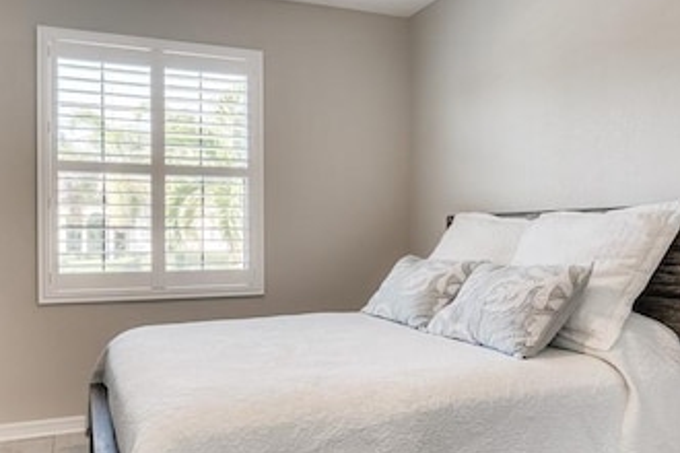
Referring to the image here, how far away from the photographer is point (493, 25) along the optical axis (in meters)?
3.51

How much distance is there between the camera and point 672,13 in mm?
2497

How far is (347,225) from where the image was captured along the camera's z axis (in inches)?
161

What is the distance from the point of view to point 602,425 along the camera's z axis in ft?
6.26

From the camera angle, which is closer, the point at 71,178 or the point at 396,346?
the point at 396,346

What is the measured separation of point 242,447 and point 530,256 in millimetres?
1598

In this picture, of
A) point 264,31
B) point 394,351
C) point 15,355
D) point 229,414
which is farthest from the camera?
point 264,31

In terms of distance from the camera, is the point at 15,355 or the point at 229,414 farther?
the point at 15,355

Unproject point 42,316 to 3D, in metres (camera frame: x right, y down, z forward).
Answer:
(-1.69, 0.51, 3.23)

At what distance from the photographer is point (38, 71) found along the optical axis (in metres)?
3.22

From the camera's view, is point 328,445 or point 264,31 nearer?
point 328,445

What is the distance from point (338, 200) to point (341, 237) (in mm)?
253

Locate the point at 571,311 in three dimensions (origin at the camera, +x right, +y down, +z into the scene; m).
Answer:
(0.81, 0.30, 2.16)

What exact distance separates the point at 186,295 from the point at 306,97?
4.96 feet

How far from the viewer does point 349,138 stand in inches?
162

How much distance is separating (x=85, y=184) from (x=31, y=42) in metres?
0.83

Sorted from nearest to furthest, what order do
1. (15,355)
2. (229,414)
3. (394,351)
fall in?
(229,414), (394,351), (15,355)

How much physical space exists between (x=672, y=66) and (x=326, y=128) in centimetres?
209

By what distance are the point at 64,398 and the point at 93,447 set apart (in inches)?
49.5

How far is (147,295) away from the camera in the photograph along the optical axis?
3.46 meters

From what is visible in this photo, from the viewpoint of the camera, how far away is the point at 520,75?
10.8 feet

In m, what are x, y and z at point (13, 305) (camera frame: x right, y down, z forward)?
(-1.82, 0.44, 3.16)

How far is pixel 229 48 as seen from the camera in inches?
146
